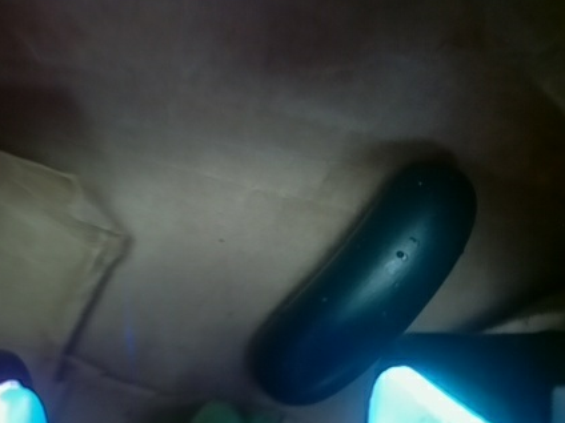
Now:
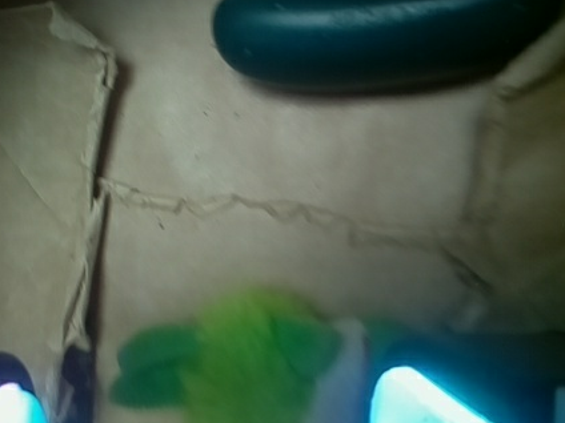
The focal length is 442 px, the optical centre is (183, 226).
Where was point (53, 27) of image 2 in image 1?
[74, 207]
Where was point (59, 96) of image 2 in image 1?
[32, 251]
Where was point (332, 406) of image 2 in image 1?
out of view
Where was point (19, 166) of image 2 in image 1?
out of view
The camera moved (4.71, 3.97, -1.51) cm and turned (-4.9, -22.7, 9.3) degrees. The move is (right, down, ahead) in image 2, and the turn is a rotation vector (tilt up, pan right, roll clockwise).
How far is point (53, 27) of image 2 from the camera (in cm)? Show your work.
Same point in image 1: (74, 207)
Lens distortion: small
Corrected for the turn = (74, 207) rotated by (4.9, 22.7, -9.3) degrees = (246, 173)
Parallax in x = 246 - 53 = 193 px
Pixels from centre = 246 - 183 = 63 px
Depth = (focal length · move right - pixels from centre · move ahead) / parallax = (442 · 4.71 - 63 · (-1.51)) / 193 = (2081.82 - (-95.13)) / 193 = 2176.95 / 193 = 11.3 cm
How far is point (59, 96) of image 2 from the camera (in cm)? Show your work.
Same point in image 1: (32, 251)
Lens distortion: small
Corrected for the turn = (32, 251) rotated by (4.9, 22.7, -9.3) degrees = (215, 221)
Parallax in x = 215 - 59 = 156 px
Pixels from centre = 215 - 183 = 32 px
Depth = (focal length · move right - pixels from centre · move ahead) / parallax = (442 · 4.71 - 32 · (-1.51)) / 156 = (2081.82 - (-48.32)) / 156 = 2130.14 / 156 = 13.7 cm
